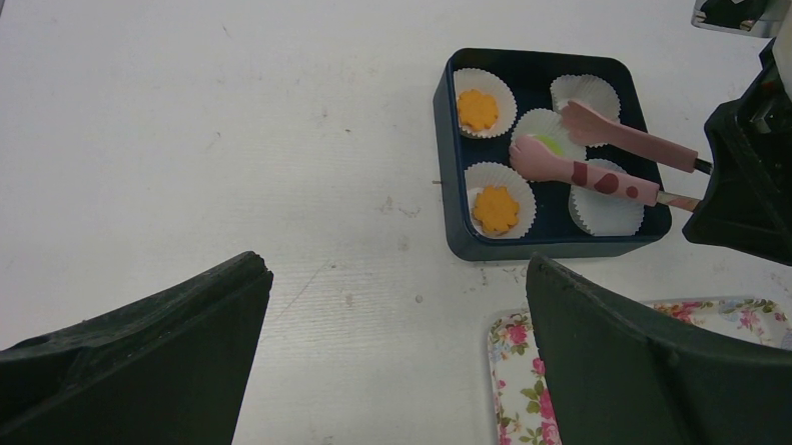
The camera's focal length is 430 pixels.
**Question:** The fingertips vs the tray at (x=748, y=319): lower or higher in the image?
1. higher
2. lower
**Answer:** 1.

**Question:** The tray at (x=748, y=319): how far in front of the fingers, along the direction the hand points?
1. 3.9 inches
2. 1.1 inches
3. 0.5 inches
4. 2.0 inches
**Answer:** 1.

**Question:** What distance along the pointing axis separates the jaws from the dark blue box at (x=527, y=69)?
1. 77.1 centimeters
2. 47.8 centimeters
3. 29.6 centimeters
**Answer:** 3.

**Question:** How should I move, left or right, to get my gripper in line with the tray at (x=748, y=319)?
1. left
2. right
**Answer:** 2.

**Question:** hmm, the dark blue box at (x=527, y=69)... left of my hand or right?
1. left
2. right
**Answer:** 2.

